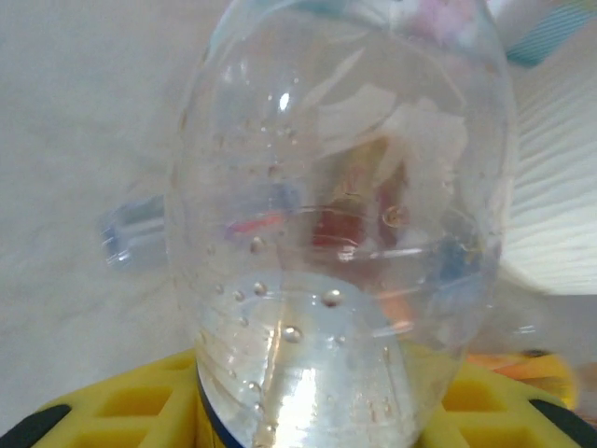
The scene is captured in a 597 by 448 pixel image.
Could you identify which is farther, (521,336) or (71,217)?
(521,336)

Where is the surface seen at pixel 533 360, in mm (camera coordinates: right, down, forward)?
(232, 131, 351)

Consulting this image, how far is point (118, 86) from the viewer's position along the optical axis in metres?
0.374

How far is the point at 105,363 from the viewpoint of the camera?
0.303m

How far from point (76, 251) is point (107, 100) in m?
0.156

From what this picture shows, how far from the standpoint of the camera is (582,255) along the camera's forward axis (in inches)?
11.44

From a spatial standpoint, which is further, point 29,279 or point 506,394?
point 29,279

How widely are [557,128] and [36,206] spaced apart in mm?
432

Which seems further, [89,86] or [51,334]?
[89,86]

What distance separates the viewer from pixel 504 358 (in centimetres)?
34.8

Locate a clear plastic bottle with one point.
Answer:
[345, 187]

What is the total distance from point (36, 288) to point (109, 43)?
0.260 m

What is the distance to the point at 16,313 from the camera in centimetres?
29.6

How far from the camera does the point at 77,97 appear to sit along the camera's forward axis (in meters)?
0.360

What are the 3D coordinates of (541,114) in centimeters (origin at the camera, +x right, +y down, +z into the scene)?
(19.6, -8.7, 28.6)

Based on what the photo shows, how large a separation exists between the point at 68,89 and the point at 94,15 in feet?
0.314

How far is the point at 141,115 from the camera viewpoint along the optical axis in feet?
1.219

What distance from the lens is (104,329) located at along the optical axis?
0.310m
